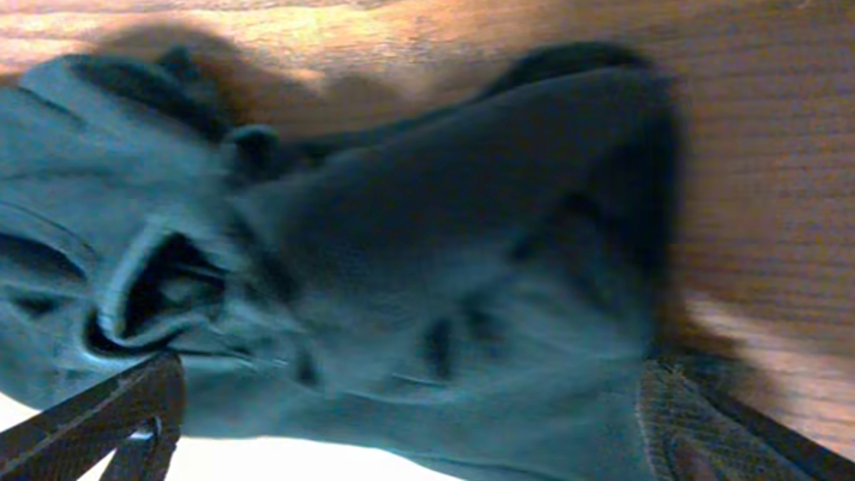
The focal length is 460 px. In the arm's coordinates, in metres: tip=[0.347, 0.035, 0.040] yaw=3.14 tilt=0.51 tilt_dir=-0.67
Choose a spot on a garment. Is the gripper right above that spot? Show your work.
Garment: at (394, 277)
Where the gripper would land: (465, 332)
Gap right in the image ≈ -0.018 m
Gap up in the image ≈ 0.016 m
Image right, in the arm's axes = (cos(yaw), sin(yaw)) = (cos(3.14), sin(3.14)) = (-1.000, 0.002)
Image up, in the arm's axes = (-sin(yaw), cos(yaw)) = (-0.002, -1.000)
Move = gap right × image right + gap up × image up = -0.018 × (-1.000, 0.002) + 0.016 × (-0.002, -1.000) = (0.018, -0.016) m
Target = tip + move = (0.347, 0.035) + (0.018, -0.016) = (0.365, 0.019) m
Distance to move = √(0.018² + (-0.016)²) = 0.024 m
Lined up (within 0.02 m)? 0.024 ≥ 0.02, so no
